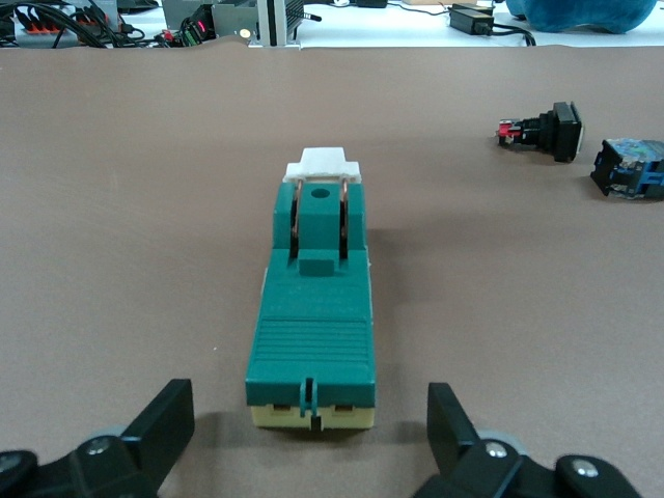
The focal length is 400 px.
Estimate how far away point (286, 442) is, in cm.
14.5
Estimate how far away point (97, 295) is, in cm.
20.3
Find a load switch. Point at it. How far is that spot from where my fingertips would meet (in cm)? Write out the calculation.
Where the fingertips would meet: at (310, 405), depth ≈ 16.4 cm
Load switch: at (312, 312), depth ≈ 15.3 cm
Forward = object depth − fingertip depth = 15.3 − 16.4 = -1.1 cm
Right of the fingertips ≈ 0.2 cm
Down from the fingertips ≈ -4.0 cm
Total distance = √(forward² + right² + down²) = √((-1.1)² + 0.2² + (-4.0)²) = 4.2 cm
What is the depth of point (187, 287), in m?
0.208
